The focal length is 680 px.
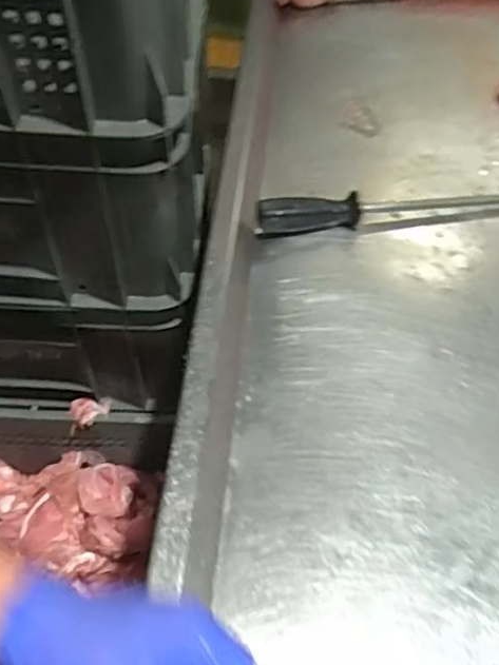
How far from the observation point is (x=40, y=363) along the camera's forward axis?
3.095ft

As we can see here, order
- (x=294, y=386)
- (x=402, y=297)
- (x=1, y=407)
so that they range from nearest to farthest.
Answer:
(x=294, y=386) < (x=402, y=297) < (x=1, y=407)

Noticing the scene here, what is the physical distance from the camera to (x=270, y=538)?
567mm

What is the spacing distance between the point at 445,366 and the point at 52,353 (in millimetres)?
527

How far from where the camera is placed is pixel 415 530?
1.887 ft

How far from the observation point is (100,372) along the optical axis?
94.6 cm

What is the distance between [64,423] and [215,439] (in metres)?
0.47

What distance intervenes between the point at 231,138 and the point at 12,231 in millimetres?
289

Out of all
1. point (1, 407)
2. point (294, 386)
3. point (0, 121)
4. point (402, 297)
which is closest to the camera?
point (0, 121)

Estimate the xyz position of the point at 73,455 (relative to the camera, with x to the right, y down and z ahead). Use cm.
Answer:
(-27.0, 18.9, 105.1)

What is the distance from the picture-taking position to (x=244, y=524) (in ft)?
1.87

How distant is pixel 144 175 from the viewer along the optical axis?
2.106 ft

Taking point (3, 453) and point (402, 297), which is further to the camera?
point (3, 453)

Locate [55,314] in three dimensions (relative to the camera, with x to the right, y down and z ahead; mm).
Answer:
(-228, -21, 810)

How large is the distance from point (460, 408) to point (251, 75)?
22.28 inches

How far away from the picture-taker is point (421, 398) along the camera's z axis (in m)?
0.65

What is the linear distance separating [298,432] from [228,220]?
0.27 metres

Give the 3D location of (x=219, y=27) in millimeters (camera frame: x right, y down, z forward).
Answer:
(-90, -938, 2107)

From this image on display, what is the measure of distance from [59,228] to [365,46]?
0.59 m

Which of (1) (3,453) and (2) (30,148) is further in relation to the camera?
(1) (3,453)

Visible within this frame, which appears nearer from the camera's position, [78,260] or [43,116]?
[43,116]

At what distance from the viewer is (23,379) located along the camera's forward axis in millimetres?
964

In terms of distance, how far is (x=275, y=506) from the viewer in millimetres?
584
